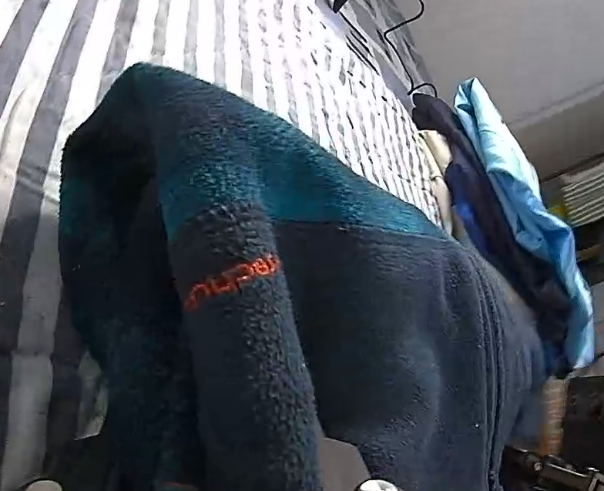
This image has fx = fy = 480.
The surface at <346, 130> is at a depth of 15.5 inches.
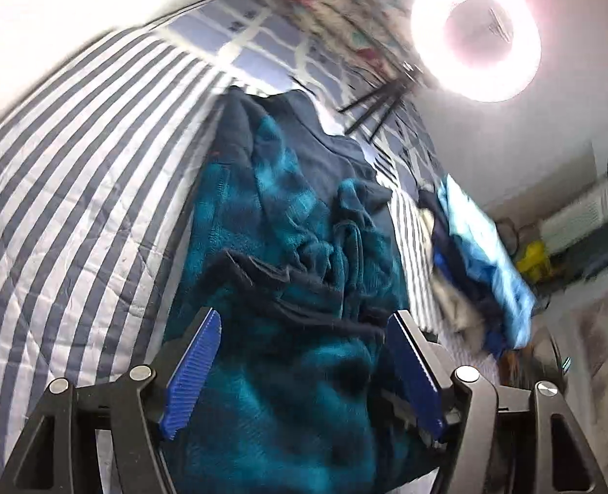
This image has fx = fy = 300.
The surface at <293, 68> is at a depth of 23.6 inches.
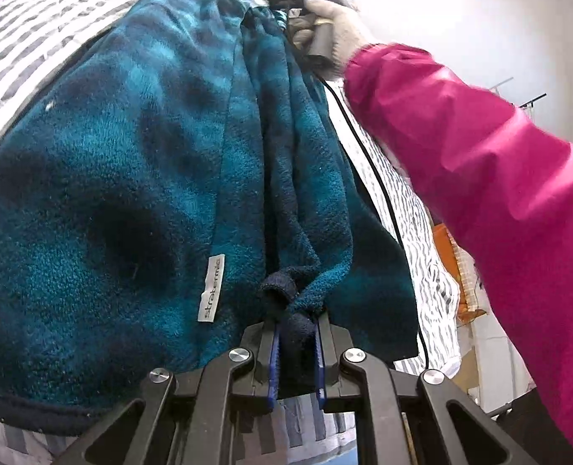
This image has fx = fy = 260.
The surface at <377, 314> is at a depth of 5.2 inches.
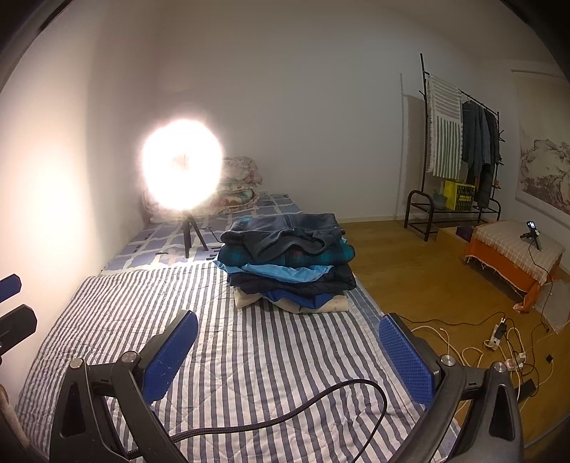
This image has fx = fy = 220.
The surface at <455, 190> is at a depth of 63.2 inches.
